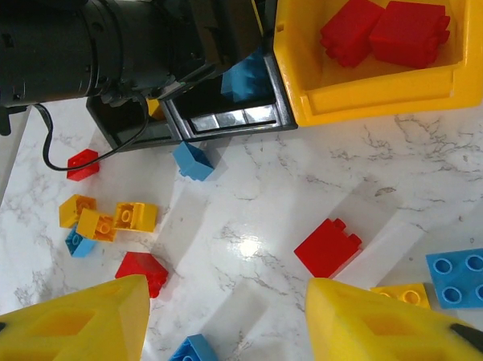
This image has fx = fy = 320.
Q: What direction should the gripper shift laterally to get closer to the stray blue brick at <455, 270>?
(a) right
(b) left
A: (a)
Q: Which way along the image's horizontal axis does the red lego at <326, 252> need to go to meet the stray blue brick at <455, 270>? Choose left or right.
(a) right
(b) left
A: (a)
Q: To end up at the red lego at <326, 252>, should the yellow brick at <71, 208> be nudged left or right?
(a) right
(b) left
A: (a)
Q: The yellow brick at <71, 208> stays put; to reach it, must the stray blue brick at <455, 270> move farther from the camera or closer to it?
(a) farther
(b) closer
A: (a)
